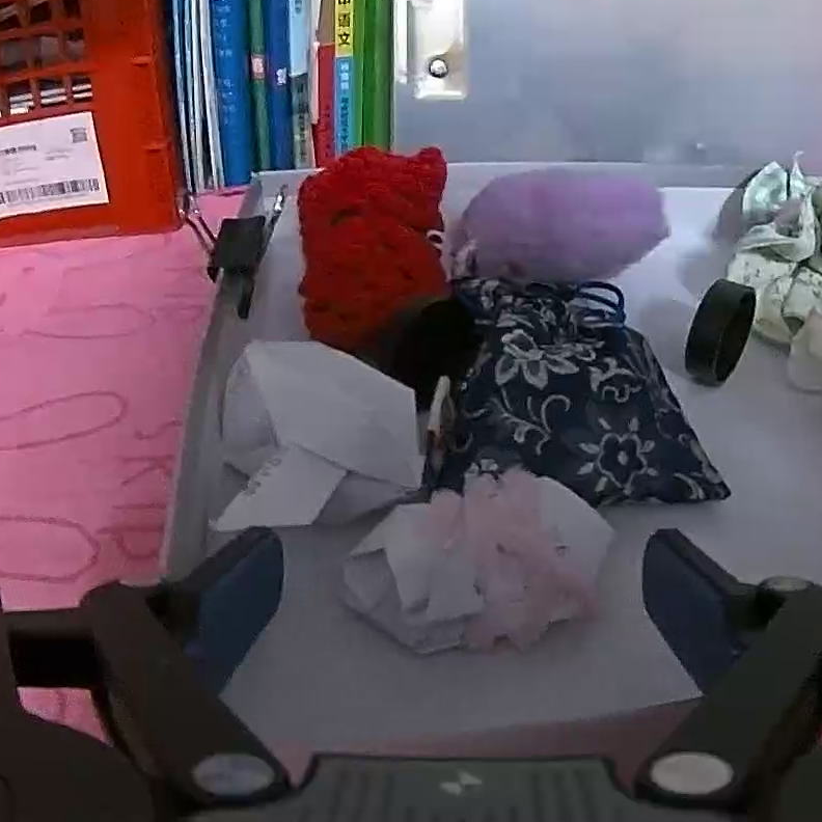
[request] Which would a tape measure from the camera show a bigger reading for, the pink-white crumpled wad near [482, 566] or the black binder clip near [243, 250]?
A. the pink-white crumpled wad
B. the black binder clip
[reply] B
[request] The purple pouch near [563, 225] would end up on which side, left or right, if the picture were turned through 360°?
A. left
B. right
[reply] B
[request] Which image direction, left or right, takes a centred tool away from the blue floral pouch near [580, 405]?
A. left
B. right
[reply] A
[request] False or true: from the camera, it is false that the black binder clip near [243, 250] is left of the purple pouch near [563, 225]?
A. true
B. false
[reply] B
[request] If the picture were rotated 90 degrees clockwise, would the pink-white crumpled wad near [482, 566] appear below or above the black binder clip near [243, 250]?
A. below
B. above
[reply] A
